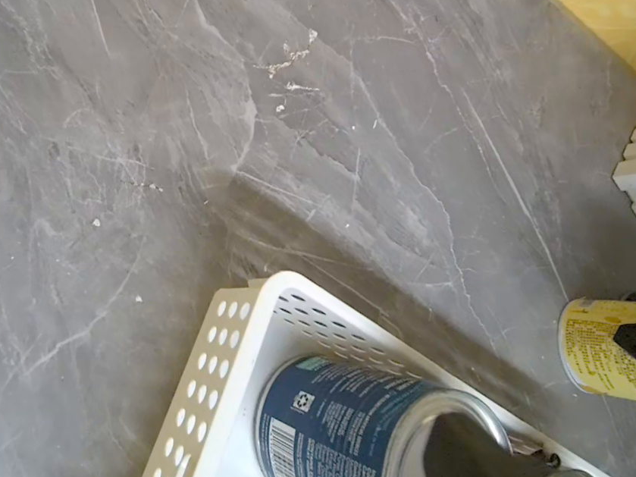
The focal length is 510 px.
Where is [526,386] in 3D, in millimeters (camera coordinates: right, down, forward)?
(161, 109, 509)

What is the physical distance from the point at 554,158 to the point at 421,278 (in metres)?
0.219

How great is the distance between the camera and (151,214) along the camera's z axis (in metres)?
0.307

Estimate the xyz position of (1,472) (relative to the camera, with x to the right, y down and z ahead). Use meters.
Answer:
(-0.163, 0.115, 0.249)

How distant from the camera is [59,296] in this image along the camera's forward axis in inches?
10.62

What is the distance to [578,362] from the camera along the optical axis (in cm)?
53.1

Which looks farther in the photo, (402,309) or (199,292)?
(402,309)

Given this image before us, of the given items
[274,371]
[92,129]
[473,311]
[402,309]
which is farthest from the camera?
[473,311]

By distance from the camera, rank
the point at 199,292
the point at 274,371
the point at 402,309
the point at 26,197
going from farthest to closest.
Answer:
the point at 402,309, the point at 274,371, the point at 199,292, the point at 26,197

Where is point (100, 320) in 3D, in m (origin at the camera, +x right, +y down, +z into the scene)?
(-0.126, 0.046, 0.284)

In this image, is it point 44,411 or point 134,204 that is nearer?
point 44,411

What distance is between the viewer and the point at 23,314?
25.7cm

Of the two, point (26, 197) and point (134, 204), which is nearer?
point (26, 197)

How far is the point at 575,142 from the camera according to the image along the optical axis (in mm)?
598

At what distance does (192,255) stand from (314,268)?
0.097 metres

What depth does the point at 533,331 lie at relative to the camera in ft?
1.713

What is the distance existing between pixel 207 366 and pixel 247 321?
0.176 feet

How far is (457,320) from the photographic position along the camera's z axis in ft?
1.531

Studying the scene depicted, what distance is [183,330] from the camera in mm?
317

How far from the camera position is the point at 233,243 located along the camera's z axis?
343 millimetres

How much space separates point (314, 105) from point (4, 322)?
10.21 inches

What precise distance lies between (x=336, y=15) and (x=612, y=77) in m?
0.386

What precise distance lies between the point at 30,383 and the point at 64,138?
130mm
